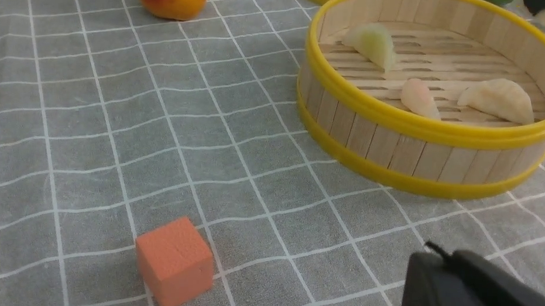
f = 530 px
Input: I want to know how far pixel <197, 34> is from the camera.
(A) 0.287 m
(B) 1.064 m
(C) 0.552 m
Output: C
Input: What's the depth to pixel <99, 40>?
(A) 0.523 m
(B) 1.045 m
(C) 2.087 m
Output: A
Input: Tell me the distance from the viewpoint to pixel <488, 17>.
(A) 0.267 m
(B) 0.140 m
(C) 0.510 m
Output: C
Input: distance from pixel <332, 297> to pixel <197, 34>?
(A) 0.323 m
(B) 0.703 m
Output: A
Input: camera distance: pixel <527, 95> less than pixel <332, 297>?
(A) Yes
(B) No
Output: B
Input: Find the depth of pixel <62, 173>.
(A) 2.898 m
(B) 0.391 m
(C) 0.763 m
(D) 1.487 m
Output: B
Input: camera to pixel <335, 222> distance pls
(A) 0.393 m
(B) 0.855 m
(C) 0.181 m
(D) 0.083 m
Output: A
